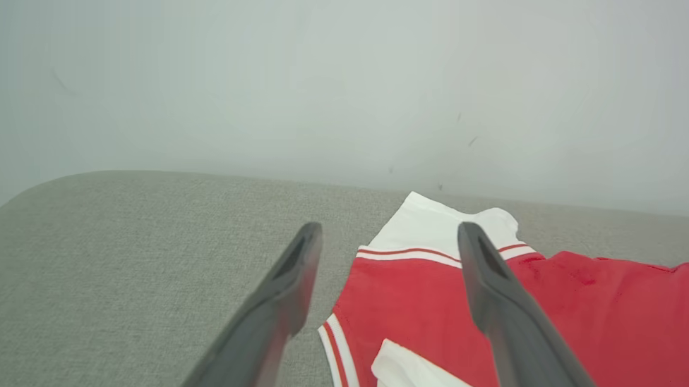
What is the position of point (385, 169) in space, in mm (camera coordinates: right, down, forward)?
(66, -38, 545)

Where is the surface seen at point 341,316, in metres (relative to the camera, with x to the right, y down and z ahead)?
(-0.002, 0.081, 0.228)

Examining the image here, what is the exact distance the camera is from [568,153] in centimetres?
51.2

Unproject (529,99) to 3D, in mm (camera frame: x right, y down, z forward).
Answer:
(266, -137, 470)

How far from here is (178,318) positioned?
22.9 cm

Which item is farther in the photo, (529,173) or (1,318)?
(529,173)

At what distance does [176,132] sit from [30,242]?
0.860 feet

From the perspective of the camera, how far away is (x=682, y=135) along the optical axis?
1.586 ft

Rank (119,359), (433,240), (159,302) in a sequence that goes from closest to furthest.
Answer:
(119,359), (159,302), (433,240)

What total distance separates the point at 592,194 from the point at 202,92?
0.642 meters

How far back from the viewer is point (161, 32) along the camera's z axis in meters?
0.448

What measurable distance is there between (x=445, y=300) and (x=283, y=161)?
37.0cm

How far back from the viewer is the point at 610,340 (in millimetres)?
215

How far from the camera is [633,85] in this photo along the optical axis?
1.469ft

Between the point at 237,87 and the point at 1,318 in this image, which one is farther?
the point at 237,87

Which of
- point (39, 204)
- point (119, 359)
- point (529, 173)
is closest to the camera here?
point (119, 359)

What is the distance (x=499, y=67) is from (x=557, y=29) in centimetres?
8.5

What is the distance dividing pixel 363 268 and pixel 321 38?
12.43 inches

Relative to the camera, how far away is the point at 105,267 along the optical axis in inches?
10.46

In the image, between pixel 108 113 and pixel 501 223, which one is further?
pixel 108 113

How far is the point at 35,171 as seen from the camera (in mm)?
568

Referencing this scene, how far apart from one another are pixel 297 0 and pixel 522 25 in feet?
0.933

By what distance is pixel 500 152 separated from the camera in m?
0.518
